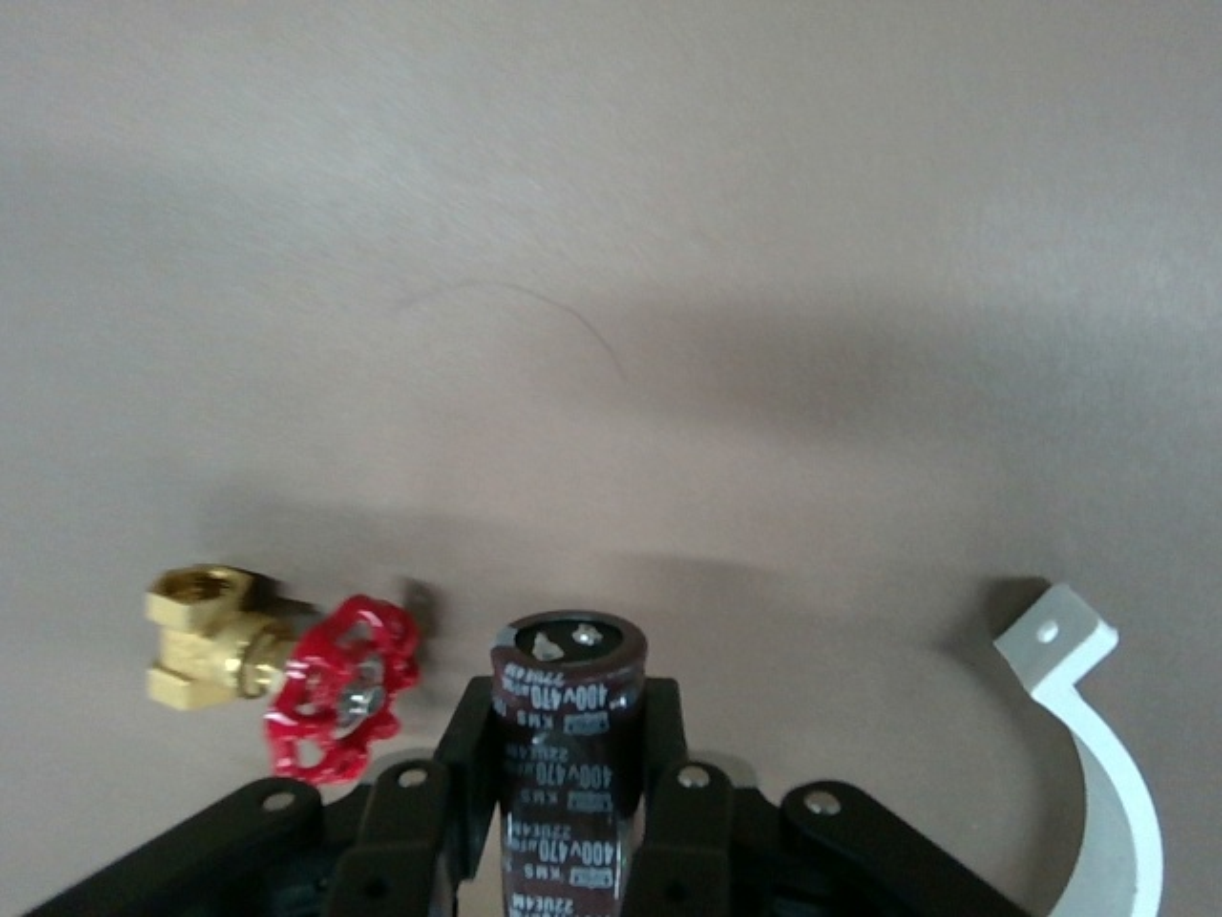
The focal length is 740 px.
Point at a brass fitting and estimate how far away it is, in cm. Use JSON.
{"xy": [226, 648], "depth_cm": 19.9}
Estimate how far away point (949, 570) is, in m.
0.204
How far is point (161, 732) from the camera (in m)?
0.237
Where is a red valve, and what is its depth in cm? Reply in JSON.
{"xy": [346, 673], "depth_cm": 18.3}
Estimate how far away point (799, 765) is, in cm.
22.3
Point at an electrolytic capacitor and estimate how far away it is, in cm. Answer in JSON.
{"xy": [566, 667], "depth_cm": 13.1}
